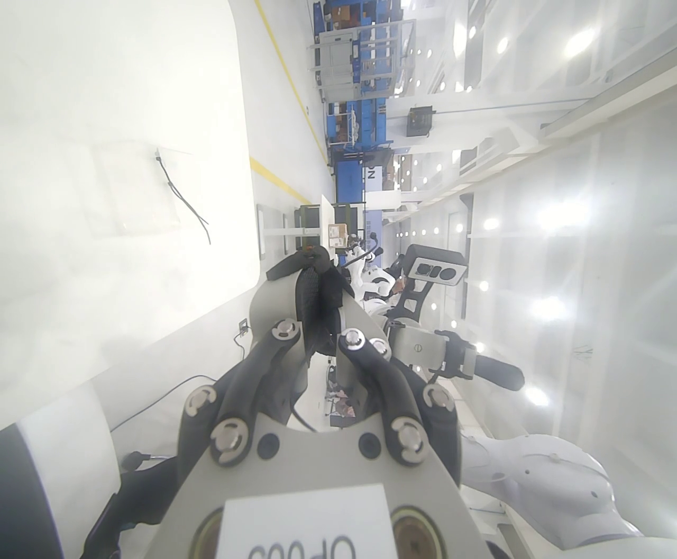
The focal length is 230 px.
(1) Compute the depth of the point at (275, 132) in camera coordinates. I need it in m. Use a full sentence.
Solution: Measured from the camera, the point at (275, 132) is 2.49 meters away.
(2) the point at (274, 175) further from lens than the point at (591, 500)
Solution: yes
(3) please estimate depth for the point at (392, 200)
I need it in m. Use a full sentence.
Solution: The point at (392, 200) has a depth from the camera of 6.24 meters.
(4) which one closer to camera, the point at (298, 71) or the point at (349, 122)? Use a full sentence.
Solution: Comparing the point at (298, 71) with the point at (349, 122), the nearer to the camera is the point at (298, 71).
